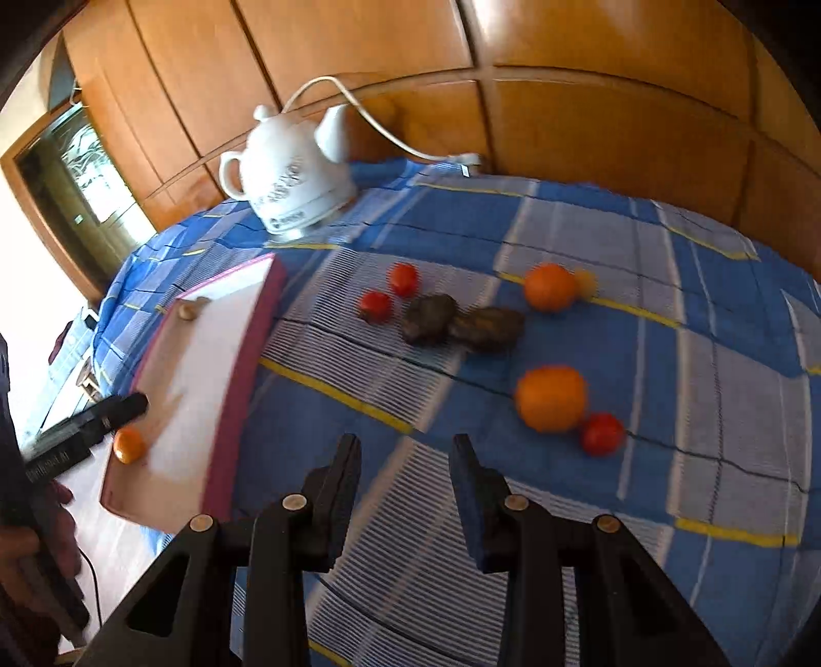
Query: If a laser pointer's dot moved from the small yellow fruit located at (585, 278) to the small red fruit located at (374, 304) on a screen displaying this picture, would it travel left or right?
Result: left
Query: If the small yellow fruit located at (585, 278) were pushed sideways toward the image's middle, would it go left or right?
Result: left
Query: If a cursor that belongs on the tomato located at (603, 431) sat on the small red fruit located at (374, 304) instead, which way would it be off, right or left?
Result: left
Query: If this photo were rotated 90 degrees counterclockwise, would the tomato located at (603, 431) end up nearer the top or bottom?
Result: top
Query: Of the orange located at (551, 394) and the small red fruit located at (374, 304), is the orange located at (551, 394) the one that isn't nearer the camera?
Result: no
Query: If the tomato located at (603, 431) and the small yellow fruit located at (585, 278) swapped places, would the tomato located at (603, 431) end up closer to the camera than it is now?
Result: no
